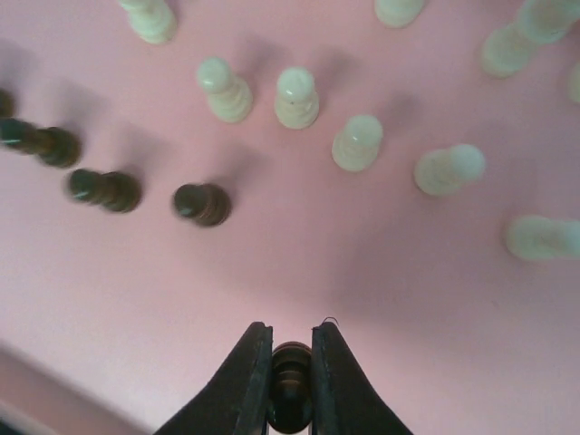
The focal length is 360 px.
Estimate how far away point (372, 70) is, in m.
0.131
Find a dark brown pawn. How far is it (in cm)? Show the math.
Position in the image: (115, 190)
Edge pixels: (67, 187), (141, 194)
Size in the image = √((141 - 67)² + (194 - 187)²) = 74 px
Physical size ≈ 2.6 cm
Distance = focal length × physical size / size in the image = 360 × 2.6 / 74 = 12.6 cm
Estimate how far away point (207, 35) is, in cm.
13.5
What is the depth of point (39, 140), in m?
0.117
